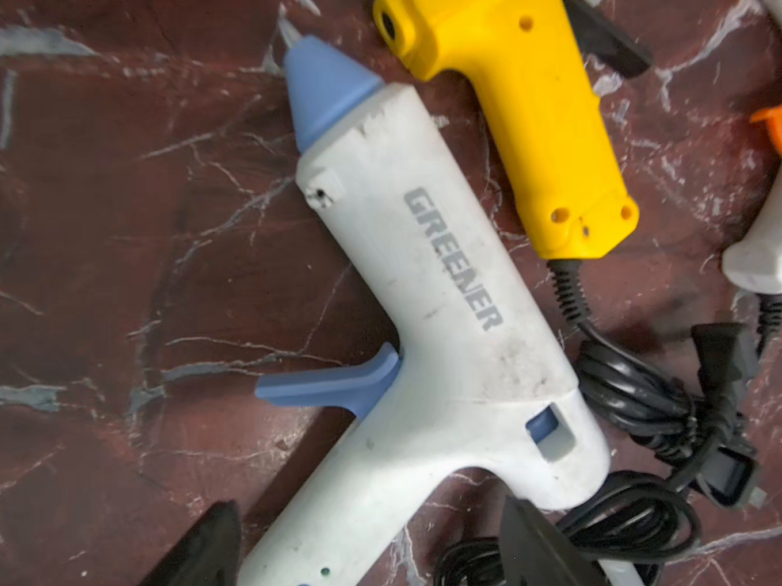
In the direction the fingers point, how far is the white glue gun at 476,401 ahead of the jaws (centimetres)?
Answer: about 3.2 centimetres
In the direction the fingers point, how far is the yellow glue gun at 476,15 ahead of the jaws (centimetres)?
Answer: about 7.4 centimetres
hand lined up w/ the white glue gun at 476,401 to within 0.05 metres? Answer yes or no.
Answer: yes
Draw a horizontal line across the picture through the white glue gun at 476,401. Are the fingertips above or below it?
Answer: below
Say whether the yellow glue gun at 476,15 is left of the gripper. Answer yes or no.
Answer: no
